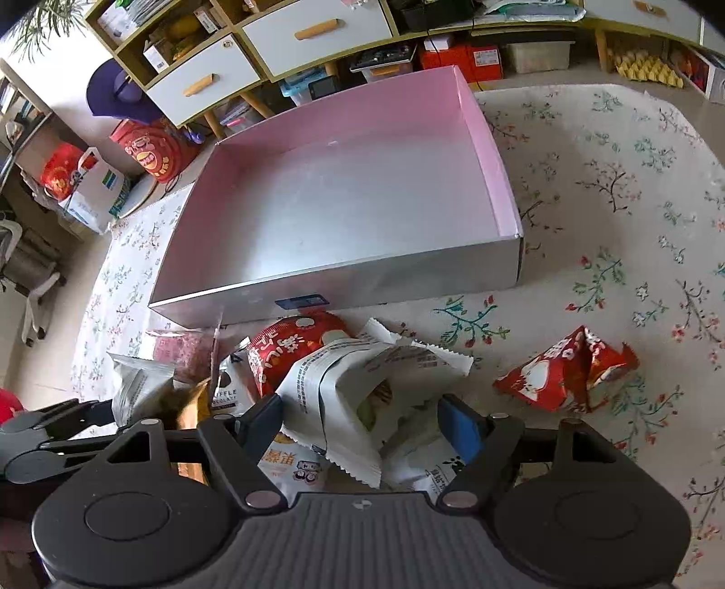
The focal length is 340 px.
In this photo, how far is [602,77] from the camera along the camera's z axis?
0.610 meters

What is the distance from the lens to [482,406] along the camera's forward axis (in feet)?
0.514

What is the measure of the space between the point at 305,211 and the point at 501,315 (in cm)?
17.0

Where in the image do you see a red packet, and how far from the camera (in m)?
(290, 349), 0.173 m

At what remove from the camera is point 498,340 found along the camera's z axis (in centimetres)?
16.7

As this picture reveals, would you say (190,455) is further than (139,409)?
No

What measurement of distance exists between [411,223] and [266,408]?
156 millimetres

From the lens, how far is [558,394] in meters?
0.118

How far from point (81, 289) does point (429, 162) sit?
66.27 inches

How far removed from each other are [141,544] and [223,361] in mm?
184

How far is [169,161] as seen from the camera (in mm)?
1052

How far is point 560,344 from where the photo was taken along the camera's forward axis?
0.440ft

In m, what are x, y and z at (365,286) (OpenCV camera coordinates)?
(0.001, -0.018, 0.180)

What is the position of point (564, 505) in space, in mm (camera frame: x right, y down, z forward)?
(37, 34, 47)

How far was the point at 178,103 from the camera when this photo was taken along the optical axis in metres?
0.778

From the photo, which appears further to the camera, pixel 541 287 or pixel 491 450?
pixel 541 287

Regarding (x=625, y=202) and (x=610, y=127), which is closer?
(x=625, y=202)

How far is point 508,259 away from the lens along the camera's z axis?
5.95 inches
